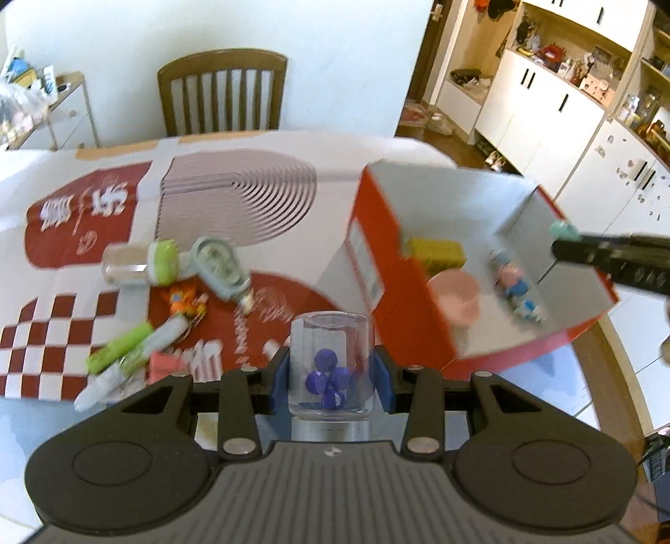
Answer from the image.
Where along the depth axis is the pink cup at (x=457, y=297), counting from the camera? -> 33.8 cm
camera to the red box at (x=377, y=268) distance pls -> 29.8 cm
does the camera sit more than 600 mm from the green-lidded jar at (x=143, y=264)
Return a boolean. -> False
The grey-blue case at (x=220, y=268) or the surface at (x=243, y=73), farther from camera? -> The surface at (x=243, y=73)
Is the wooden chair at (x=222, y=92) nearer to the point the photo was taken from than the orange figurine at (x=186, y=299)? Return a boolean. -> False
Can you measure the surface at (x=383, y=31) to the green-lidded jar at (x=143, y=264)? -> 115.9 cm
